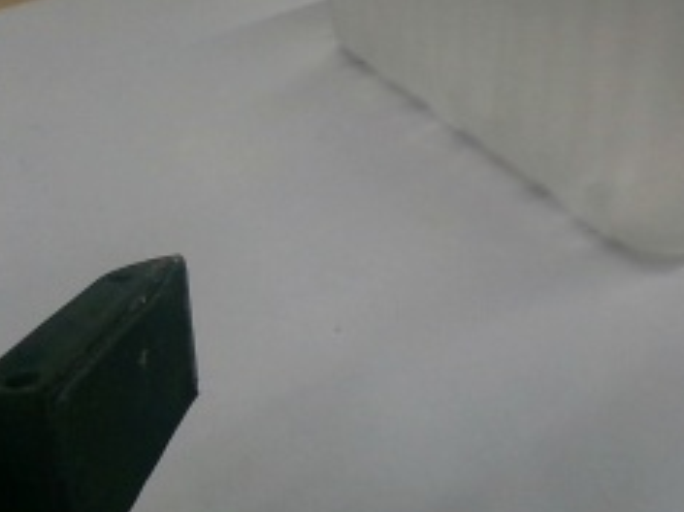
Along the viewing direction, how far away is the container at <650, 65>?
0.162 metres.

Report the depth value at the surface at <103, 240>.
0.239 metres.

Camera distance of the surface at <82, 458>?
0.068 metres.

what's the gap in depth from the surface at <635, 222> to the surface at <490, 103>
0.036 metres.

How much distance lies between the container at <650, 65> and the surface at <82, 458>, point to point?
0.161 metres.

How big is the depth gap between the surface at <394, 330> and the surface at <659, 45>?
0.038 metres.

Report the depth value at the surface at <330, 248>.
0.224 metres.

